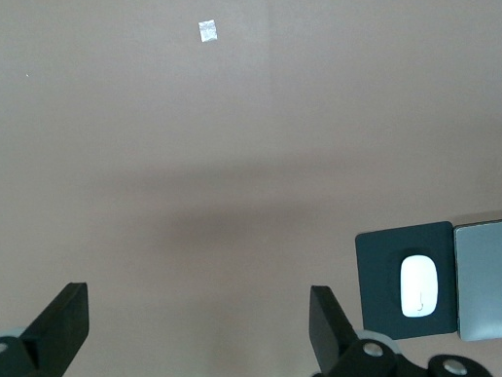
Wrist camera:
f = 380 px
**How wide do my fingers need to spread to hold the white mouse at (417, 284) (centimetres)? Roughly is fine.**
That'd be about 6 cm.

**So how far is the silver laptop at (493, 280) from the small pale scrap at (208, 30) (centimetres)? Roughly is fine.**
That's roughly 63 cm.

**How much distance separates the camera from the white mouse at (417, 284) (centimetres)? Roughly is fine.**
It's about 63 cm away.

